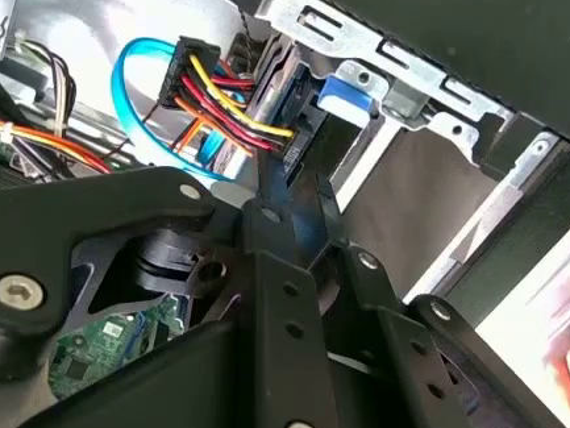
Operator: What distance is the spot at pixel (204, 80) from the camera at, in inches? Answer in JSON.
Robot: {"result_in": 6.7}
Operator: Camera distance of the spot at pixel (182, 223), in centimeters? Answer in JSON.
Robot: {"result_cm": 10.6}
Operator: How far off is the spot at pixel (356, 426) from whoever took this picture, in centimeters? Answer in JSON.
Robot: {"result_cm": 8.1}
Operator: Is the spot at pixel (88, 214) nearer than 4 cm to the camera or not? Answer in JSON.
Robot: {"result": false}
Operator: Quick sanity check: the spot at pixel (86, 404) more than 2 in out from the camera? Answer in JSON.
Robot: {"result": true}
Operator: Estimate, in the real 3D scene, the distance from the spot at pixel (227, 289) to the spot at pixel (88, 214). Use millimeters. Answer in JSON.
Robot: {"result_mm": 32}
